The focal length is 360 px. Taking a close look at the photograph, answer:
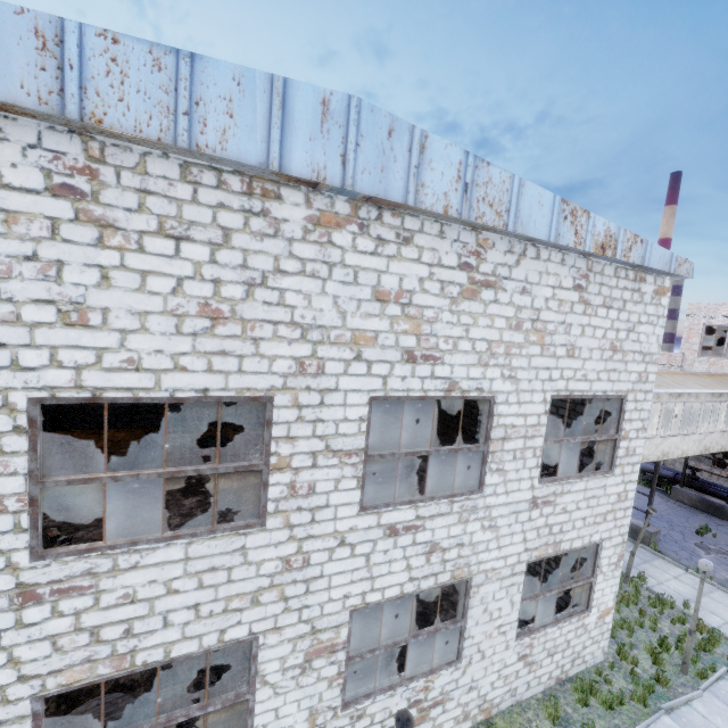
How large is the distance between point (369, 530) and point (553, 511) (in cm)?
496

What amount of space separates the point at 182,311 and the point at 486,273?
17.2ft

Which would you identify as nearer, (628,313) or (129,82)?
(129,82)

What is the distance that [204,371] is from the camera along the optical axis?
5066 mm

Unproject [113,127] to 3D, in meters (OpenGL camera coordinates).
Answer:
(-2.79, 2.63, -4.05)

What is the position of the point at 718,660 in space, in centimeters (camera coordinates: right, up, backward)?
(1070, -895, -1099)

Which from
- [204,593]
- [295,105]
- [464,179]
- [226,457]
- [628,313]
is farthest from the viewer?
[226,457]

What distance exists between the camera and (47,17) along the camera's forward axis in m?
3.72

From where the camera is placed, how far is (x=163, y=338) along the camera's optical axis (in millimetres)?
4805

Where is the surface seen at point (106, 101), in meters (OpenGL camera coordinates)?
(-2.83, 2.88, -4.00)

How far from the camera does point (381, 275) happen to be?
19.7 ft

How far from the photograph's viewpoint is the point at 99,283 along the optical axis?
175 inches

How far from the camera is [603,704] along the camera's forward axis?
9250 millimetres

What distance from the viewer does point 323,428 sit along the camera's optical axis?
5.94 metres

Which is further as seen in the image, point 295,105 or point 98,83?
point 295,105

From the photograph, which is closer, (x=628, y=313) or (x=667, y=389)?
(x=628, y=313)

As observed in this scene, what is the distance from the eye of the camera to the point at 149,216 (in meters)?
4.56

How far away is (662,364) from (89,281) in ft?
108

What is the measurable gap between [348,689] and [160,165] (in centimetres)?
1131

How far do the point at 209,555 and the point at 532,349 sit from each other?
23.1ft

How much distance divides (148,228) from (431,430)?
44.9 ft

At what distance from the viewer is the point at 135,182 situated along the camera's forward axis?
4.45 m

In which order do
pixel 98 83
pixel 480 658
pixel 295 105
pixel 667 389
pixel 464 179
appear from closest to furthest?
pixel 98 83
pixel 295 105
pixel 464 179
pixel 480 658
pixel 667 389
